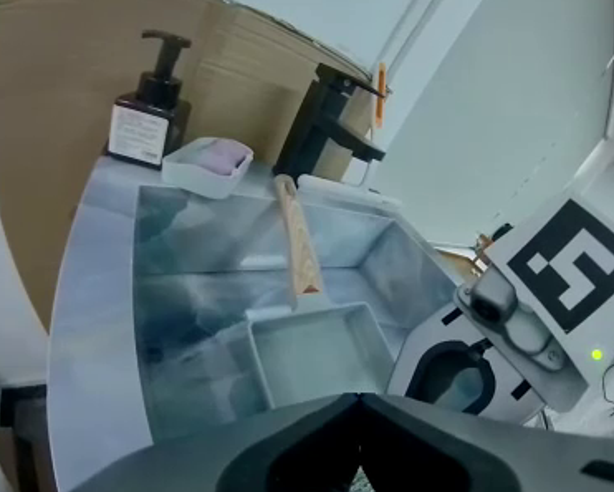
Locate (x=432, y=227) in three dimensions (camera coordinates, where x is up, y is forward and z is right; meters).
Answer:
(0.124, 1.399, 0.758)

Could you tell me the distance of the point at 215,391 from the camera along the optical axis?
0.771ft

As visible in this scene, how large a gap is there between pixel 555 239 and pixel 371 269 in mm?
428

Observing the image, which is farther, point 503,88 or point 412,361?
point 503,88

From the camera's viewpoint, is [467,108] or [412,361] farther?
[467,108]

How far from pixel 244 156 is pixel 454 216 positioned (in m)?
1.481

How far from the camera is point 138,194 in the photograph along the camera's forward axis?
230 mm

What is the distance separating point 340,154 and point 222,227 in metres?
0.287

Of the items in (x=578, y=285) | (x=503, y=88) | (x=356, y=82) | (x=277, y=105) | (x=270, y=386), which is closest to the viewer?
(x=578, y=285)

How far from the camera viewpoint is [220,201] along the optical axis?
297mm

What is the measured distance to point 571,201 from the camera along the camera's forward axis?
0.086 meters

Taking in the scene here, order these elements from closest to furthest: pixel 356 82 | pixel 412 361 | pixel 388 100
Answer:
pixel 412 361
pixel 356 82
pixel 388 100

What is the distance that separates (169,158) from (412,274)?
0.411m

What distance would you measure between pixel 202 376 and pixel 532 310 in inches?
11.58

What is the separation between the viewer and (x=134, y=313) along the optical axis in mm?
147

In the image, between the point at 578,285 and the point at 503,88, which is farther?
the point at 503,88

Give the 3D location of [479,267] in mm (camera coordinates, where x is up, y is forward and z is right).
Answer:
(-88, 997, 802)

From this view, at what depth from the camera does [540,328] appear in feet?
0.310

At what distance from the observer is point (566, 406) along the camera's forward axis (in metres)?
0.072

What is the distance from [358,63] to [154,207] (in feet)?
1.296

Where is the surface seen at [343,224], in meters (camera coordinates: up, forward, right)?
(0.037, 0.421, 0.061)

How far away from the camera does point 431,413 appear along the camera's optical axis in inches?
2.83

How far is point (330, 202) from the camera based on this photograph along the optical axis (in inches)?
15.42
